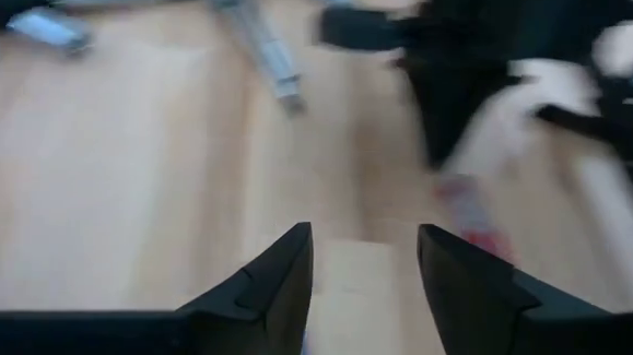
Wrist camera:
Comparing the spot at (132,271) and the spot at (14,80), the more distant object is the spot at (14,80).
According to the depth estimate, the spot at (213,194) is 18.9 centimeters from the camera.
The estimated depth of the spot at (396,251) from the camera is 20.9 centimeters.
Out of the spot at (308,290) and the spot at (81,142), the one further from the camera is the spot at (81,142).
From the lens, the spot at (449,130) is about 23.6 centimeters away.
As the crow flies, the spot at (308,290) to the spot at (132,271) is 10.1 centimeters.
